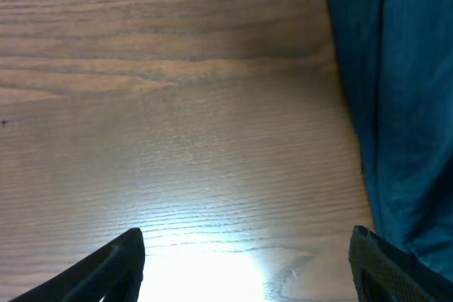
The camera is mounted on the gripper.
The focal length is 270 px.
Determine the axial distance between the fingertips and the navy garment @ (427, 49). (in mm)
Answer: 200
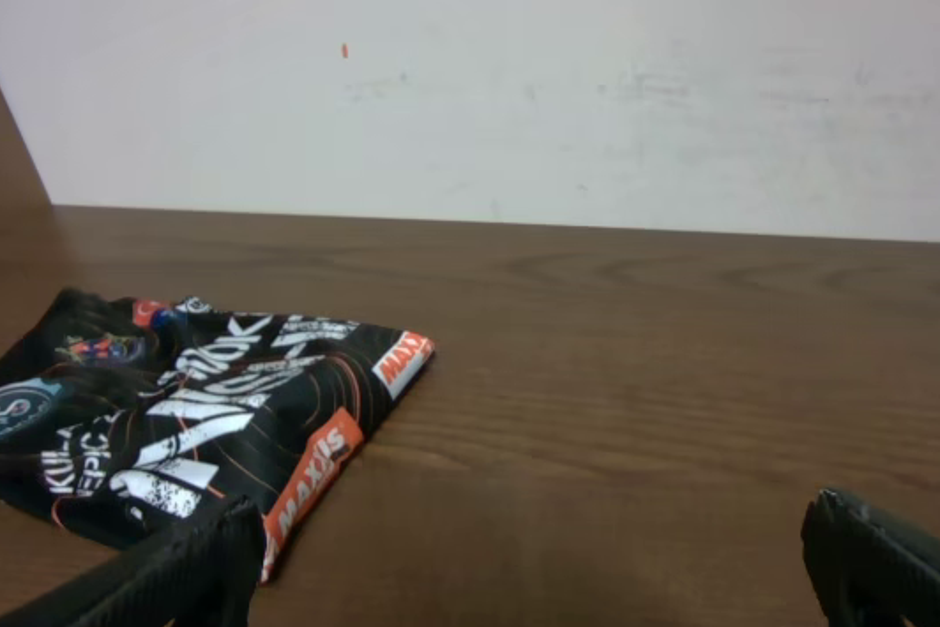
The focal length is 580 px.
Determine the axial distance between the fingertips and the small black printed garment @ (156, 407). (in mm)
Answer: 161
